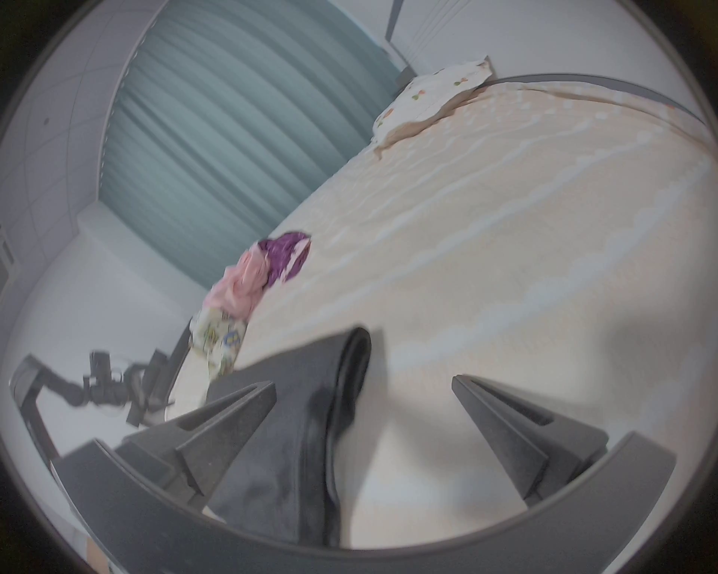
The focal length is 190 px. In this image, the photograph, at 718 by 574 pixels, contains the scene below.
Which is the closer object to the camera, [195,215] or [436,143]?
[436,143]

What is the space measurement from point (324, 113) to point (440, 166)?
1.393 metres

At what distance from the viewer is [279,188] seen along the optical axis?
146.6cm

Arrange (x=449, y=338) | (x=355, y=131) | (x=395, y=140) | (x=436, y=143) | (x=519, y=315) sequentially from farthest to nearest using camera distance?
(x=355, y=131) → (x=395, y=140) → (x=436, y=143) → (x=449, y=338) → (x=519, y=315)

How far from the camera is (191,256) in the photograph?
1978 millimetres

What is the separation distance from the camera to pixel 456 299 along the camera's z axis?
0.375ft

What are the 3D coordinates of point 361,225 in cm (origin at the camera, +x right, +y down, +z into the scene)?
(0.4, -9.3, 28.2)

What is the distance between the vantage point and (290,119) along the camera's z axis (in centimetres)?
108.1

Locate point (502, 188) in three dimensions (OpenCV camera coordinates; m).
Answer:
(0.128, -0.088, 0.136)

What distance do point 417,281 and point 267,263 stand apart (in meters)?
0.401

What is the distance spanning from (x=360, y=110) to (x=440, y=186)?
1.410 meters

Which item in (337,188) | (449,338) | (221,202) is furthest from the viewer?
(221,202)

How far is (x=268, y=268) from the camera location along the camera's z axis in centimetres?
44.9

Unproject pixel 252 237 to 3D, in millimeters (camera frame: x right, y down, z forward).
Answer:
(-1094, -513, 1813)

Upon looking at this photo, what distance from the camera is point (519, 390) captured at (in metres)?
0.064

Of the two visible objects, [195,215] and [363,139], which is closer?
[363,139]

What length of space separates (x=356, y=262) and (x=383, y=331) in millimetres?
110

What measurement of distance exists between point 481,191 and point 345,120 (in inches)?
57.74

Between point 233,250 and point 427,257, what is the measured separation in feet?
7.641

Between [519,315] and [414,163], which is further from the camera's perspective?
[414,163]

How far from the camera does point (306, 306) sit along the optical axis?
0.248 metres

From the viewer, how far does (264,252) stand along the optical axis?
0.456m

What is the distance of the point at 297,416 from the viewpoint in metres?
0.106
